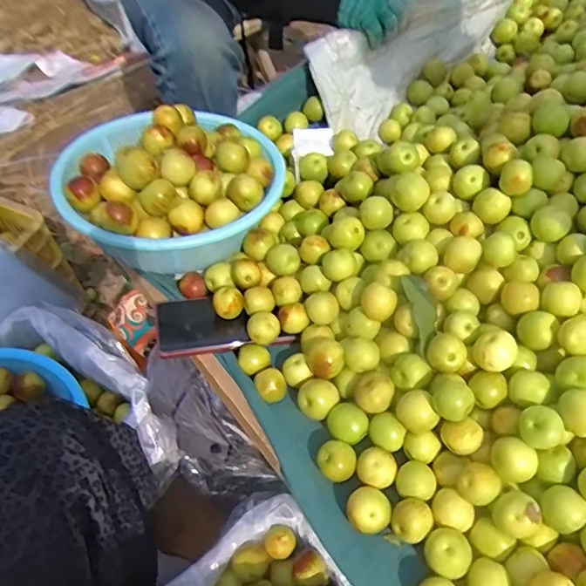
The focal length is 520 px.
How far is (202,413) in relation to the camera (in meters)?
0.664

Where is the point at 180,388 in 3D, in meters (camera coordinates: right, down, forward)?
(-0.144, 0.122, 0.671)

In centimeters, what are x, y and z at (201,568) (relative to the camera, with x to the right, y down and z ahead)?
(-10.0, 29.9, 56.8)

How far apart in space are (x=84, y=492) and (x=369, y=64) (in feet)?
2.226

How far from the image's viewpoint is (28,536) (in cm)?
38.6

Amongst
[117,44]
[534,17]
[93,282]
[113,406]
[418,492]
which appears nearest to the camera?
[418,492]

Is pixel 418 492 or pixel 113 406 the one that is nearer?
pixel 418 492

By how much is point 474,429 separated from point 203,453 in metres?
0.344

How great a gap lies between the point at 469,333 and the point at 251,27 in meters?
0.893

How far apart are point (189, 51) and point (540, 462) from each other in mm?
695

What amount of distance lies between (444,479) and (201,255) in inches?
13.76

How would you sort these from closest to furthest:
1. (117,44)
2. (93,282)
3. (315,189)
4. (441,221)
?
(441,221), (315,189), (93,282), (117,44)

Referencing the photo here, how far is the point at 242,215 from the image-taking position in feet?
1.915

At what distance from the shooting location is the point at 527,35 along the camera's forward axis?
0.868m

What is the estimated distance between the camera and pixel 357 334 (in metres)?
0.549

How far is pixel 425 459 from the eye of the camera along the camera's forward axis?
49.3cm

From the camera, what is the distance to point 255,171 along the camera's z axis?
2.074 ft

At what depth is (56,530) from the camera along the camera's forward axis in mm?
397

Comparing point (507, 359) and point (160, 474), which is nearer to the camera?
point (507, 359)

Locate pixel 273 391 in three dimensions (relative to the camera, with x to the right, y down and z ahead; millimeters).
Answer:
(-20, 101, 540)

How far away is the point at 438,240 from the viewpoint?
22.42 inches

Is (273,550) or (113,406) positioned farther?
(113,406)

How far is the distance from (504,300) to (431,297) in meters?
0.073
